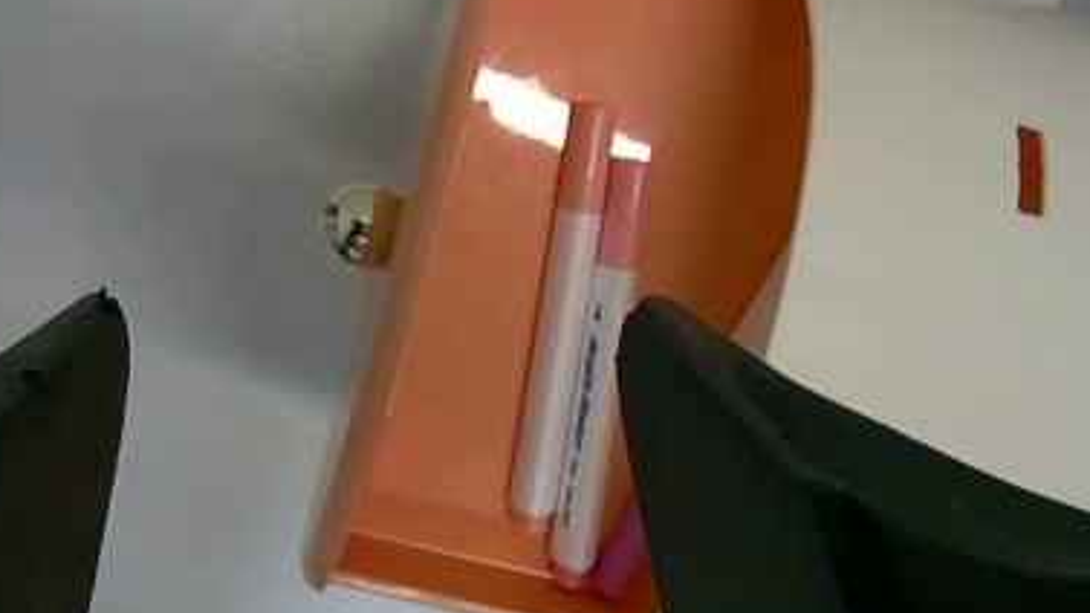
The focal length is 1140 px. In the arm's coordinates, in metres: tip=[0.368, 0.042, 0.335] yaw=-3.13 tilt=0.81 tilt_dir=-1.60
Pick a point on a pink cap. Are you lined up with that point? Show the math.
Pink cap: at (625, 198)
Spot straight below the gripper: (355, 213)
Error right in the image ≈ 0.075 m
Error up in the image ≈ 0.001 m
Image right, in the arm's axes = (cos(yaw), sin(yaw)) = (cos(-3.13), sin(-3.13)) = (-1.000, -0.012)
Image up, in the arm's axes = (-sin(yaw), cos(yaw)) = (0.012, -1.000)
Move = error right * image right + error up * image up = 0.075 * (-1.000, -0.012) + 0.001 * (0.012, -1.000) = (-0.075, -0.002) m
Target = tip + move = (0.368, 0.042) + (-0.075, -0.002) = (0.293, 0.040) m
Length of the move = sqrt((-0.075)^2 + (-0.002)^2) = 0.075 m
Lined up (within 0.02 m)? 0.075 >= 0.02, so no
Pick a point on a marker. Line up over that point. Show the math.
Marker: at (594, 122)
Spot straight below the gripper: (355, 213)
Error right in the image ≈ 0.067 m
Error up in the image ≈ 0.022 m
Image right, in the arm's axes = (cos(yaw), sin(yaw)) = (cos(-3.13), sin(-3.13)) = (-1.000, -0.012)
Image up, in the arm's axes = (-sin(yaw), cos(yaw)) = (0.012, -1.000)
Move = error right * image right + error up * image up = 0.067 * (-1.000, -0.012) + 0.022 * (0.012, -1.000) = (-0.067, -0.023) m
Target = tip + move = (0.368, 0.042) + (-0.067, -0.023) = (0.301, 0.019) m
Length of the move = sqrt((-0.067)^2 + (-0.023)^2) = 0.071 m
Lined up to begin with (within 0.02 m)? 0.071 >= 0.02, so no
